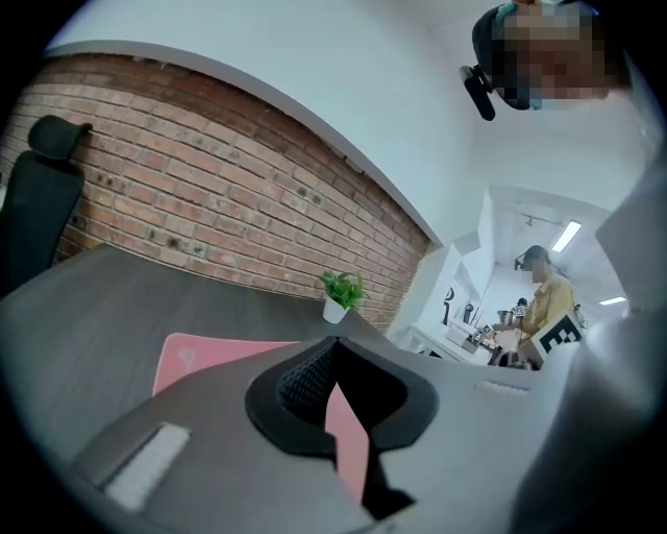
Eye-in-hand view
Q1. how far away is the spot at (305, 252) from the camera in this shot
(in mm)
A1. Approximately 688 millimetres

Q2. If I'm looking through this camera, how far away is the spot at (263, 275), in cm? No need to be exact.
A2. Approximately 62 centimetres

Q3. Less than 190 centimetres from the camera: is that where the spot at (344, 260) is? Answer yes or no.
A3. Yes

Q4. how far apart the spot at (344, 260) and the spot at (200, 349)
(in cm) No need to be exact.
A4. Approximately 69 centimetres

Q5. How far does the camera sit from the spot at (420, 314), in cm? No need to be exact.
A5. Approximately 113 centimetres

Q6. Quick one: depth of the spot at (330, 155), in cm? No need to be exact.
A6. Approximately 60 centimetres

